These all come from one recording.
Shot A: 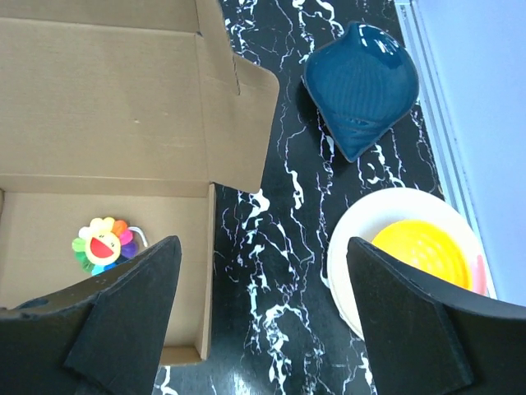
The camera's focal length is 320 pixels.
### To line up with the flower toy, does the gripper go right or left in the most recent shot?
left

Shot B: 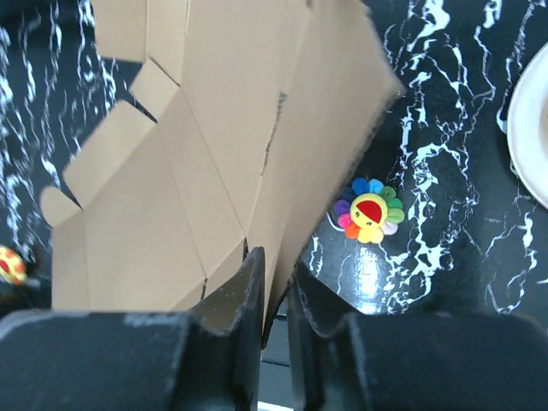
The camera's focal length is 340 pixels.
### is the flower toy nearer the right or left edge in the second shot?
right

